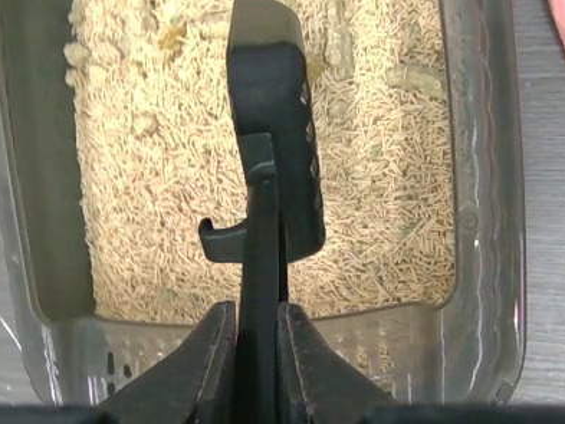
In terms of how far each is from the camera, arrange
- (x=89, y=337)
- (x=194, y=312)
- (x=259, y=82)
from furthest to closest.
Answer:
(x=194, y=312)
(x=89, y=337)
(x=259, y=82)

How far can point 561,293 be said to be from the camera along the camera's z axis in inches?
11.86

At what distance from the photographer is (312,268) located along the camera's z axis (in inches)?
12.64

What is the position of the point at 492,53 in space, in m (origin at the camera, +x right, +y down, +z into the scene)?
(0.083, -0.063, 0.230)

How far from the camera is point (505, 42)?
0.238m

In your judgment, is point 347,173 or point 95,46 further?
point 95,46

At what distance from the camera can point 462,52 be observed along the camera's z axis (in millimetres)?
224

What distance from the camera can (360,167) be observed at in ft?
1.043

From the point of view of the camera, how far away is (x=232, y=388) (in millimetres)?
116

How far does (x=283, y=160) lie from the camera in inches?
8.20

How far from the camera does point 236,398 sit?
117 mm

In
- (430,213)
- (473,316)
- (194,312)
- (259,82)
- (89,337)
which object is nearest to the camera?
(259,82)

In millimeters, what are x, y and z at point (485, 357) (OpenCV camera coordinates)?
(82, 59, 227)

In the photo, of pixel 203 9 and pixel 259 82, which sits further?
pixel 203 9

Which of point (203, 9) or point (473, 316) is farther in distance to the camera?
point (203, 9)

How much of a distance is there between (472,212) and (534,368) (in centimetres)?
13.1

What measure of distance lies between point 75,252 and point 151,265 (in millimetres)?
46

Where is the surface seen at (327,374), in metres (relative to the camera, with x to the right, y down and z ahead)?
(0.007, 0.027, 0.093)

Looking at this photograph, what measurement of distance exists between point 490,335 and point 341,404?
0.551 ft

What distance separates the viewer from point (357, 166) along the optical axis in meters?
0.318

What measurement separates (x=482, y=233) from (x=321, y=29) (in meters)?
0.143

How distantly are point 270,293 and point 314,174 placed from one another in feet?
0.251

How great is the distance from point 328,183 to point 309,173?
109 mm
